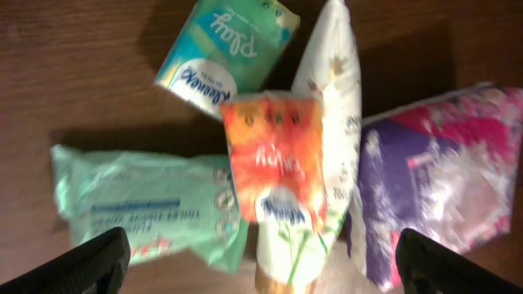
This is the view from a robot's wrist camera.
In the real world, how wide is the orange packet seen at (273, 122), in centimeters? Round it. -> 5 cm
Distance from camera: which is greater, the orange packet seen at (273, 122) or the mint-green packet seen at (160, 195)? -> the mint-green packet
